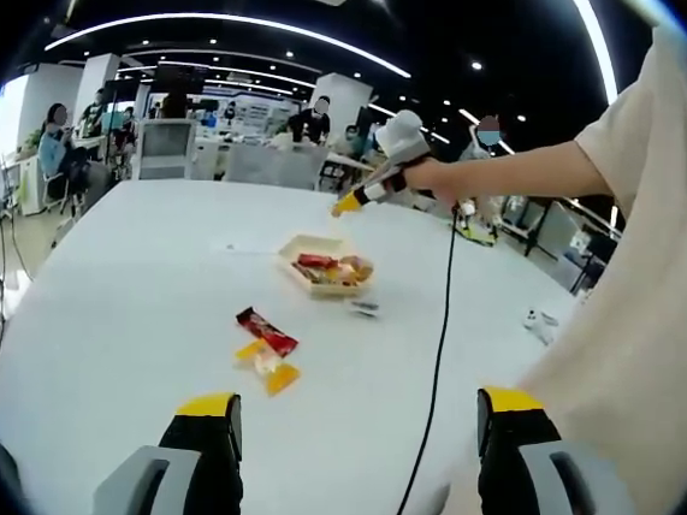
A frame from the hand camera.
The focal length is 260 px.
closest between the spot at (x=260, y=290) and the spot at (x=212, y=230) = The spot at (x=260, y=290)
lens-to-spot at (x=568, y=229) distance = 3881 mm
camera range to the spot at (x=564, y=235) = 3951 mm
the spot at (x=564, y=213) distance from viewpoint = 3937 mm
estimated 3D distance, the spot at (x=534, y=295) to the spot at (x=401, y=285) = 751 mm
